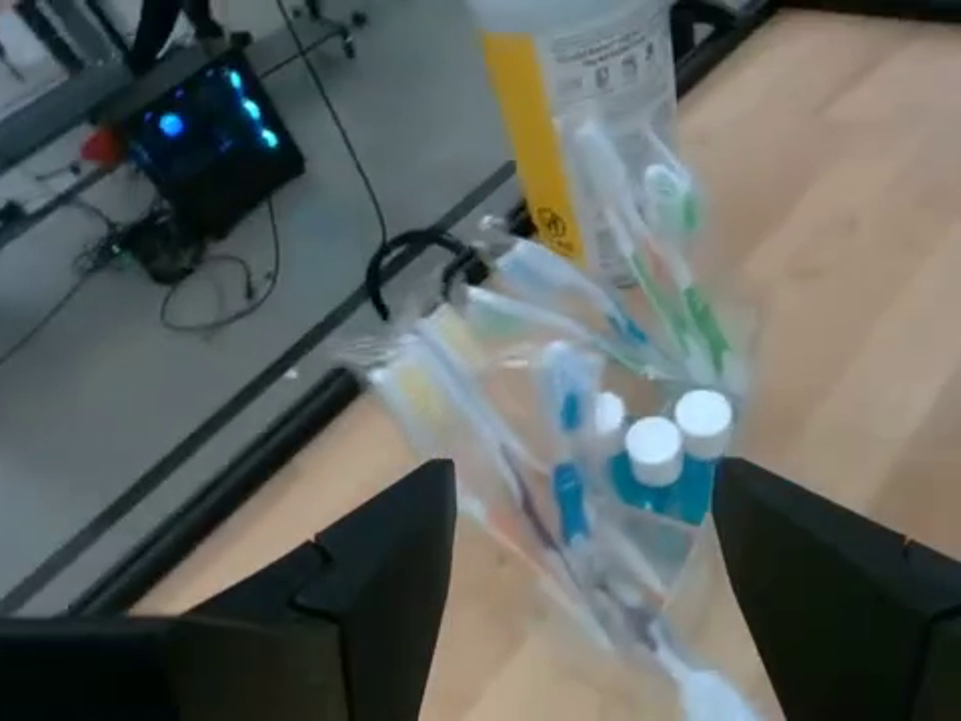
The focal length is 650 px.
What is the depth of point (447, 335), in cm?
24.2
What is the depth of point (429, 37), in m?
2.938
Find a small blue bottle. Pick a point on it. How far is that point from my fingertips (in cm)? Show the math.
Where the fingertips would meet: pixel (581, 480), depth ≈ 11.0 cm
Small blue bottle: pixel (705, 413), depth ≈ 26.1 cm
Forward = object depth − fingertip depth = 26.1 − 11.0 = 15.1 cm
Right of the fingertips ≈ 6.4 cm
Down from the fingertips ≈ 0.0 cm
Total distance = √(forward² + right² + down²) = √(15.1² + 6.4² + 0.0²) = 16.4 cm
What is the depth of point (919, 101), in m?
0.498
